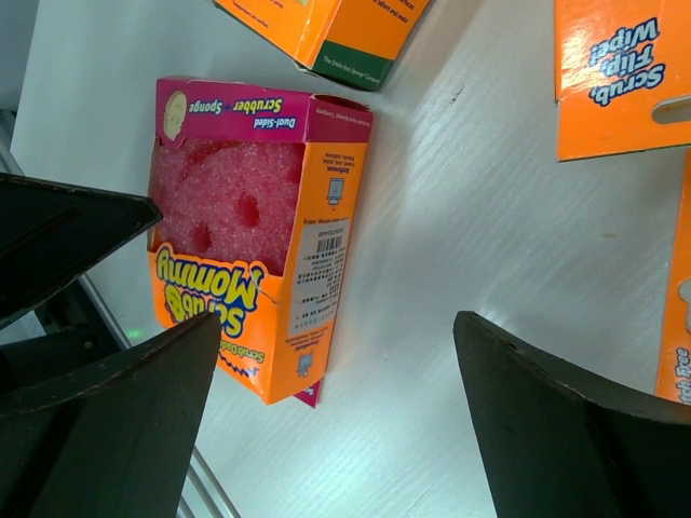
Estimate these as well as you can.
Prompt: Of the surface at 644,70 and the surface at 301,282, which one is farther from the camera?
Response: surface at 301,282

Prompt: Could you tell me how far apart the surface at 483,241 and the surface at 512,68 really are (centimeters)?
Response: 6

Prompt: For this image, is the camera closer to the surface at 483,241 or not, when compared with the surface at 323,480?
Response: yes

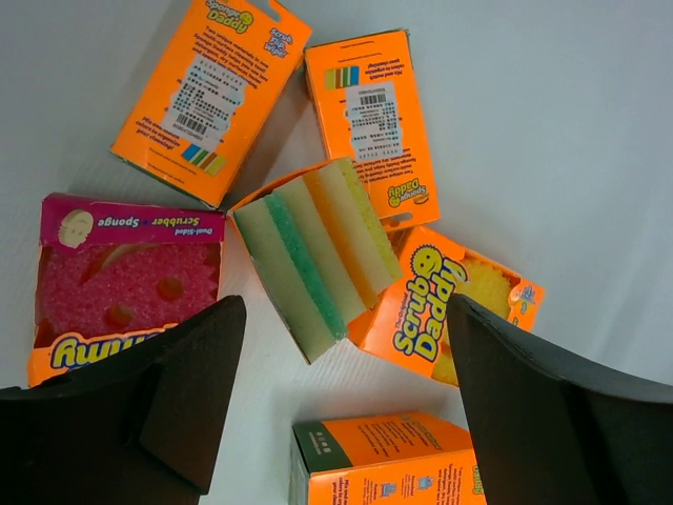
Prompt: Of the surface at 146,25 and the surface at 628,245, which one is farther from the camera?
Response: surface at 628,245

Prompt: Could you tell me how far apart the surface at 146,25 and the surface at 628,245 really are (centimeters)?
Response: 47

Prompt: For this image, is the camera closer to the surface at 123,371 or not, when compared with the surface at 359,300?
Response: yes

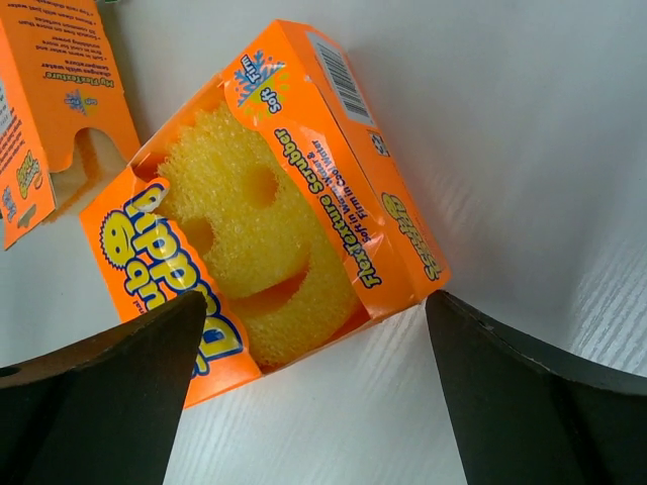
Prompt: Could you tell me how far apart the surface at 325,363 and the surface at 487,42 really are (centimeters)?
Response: 14

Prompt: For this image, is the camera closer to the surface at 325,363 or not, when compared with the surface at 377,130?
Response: no

